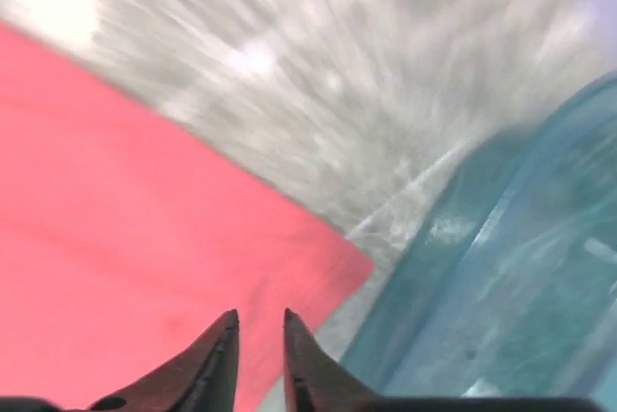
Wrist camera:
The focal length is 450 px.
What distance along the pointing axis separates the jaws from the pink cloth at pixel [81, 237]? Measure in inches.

3.2

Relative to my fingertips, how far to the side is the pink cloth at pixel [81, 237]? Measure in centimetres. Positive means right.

-9.9

